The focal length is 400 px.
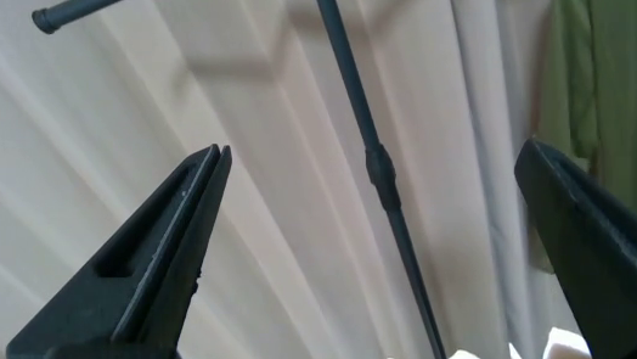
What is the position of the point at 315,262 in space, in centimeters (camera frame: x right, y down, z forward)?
(-0.5, 17.5, 84.9)

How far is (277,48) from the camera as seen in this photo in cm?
61.3

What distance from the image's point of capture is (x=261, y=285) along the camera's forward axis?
93.8 cm

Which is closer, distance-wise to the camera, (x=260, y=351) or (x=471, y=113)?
(x=471, y=113)

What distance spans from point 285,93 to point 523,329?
79.0cm

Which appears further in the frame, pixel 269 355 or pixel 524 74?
pixel 269 355

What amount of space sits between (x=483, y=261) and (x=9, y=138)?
35.00 inches

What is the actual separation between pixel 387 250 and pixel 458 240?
15.0cm

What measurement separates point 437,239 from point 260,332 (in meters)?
0.505

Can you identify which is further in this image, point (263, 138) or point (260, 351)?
point (260, 351)

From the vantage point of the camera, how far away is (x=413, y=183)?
77.4 cm

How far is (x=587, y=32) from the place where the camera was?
49.7 cm

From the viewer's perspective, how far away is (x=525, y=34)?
0.598 metres

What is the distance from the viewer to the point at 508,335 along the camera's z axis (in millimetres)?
963

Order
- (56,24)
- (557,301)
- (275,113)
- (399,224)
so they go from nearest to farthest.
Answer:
(56,24) < (399,224) < (275,113) < (557,301)

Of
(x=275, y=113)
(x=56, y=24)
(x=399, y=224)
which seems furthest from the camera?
(x=275, y=113)

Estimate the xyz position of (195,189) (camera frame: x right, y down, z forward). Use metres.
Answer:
(-0.042, 0.003, 0.140)

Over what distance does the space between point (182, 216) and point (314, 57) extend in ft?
1.609

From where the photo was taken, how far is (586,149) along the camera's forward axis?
0.590 metres

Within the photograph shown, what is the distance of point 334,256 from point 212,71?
1.503 feet

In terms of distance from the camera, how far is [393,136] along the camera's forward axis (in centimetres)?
71.9

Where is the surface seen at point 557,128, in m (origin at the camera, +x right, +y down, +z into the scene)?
(0.380, -0.081, 0.610)

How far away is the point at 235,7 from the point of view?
581 millimetres
